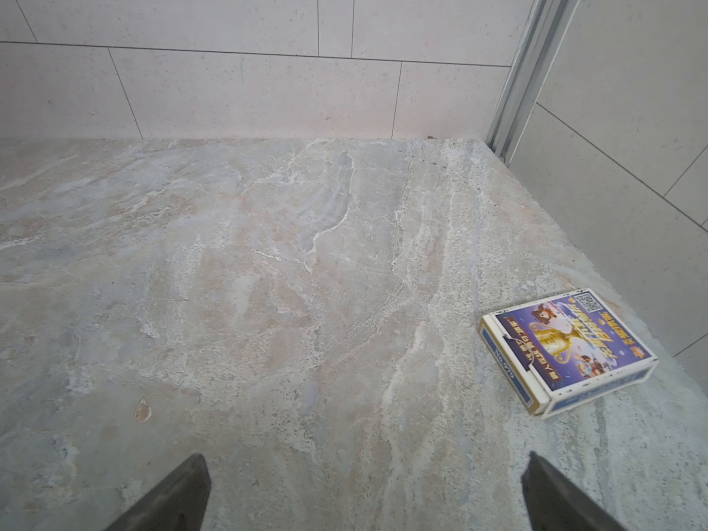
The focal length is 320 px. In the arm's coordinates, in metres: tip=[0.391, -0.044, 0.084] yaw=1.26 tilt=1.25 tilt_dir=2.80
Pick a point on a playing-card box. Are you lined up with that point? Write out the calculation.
Playing-card box: pixel (566, 352)
Going straight down, the gripper lands at: (354, 524)
Error right in the image ≈ 0.126 m
Error up in the image ≈ 0.079 m
Image right, in the arm's axes = (cos(yaw), sin(yaw)) = (cos(1.26), sin(1.26)) = (0.306, 0.952)
Image up, in the arm's axes = (-sin(yaw), cos(yaw)) = (-0.952, 0.306)
Move = error right * image right + error up * image up = 0.126 * (0.306, 0.952) + 0.079 * (-0.952, 0.306) = (-0.037, 0.144) m
New position = tip + move = (0.391, -0.044) + (-0.037, 0.144) = (0.354, 0.100) m
Distance to move = sqrt((-0.037)^2 + 0.144^2) = 0.149 m
Lined up (within 0.02 m)? 0.149 >= 0.02, so no
